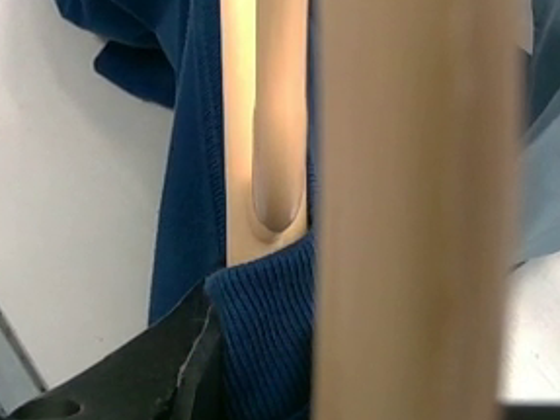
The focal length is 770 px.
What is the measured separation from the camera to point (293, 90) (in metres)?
0.105

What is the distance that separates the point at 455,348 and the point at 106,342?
0.393 metres

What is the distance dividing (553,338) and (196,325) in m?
0.363

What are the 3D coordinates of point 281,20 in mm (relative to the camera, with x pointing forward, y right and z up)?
(104, 0, 26)

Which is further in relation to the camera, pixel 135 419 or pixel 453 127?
pixel 135 419

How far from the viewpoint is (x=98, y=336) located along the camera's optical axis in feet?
1.388

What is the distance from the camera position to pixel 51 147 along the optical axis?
0.464m

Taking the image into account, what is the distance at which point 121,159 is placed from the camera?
0.461 metres

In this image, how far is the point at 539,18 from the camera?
38.5 centimetres

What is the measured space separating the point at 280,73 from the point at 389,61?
0.191ft

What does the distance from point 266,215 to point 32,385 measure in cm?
35.4

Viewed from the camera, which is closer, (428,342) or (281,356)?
(428,342)

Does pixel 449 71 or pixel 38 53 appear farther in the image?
pixel 38 53

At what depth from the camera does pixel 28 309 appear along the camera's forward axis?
0.427 metres

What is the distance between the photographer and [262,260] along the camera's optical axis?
0.098 m

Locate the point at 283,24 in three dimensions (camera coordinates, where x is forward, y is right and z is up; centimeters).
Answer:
(10.4, 0.1, 2.5)

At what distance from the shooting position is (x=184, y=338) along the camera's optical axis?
0.330 feet

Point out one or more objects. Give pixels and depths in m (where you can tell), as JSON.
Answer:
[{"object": "t-shirt", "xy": [266, 331], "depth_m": 0.095}, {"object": "hanger", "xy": [414, 96]}]
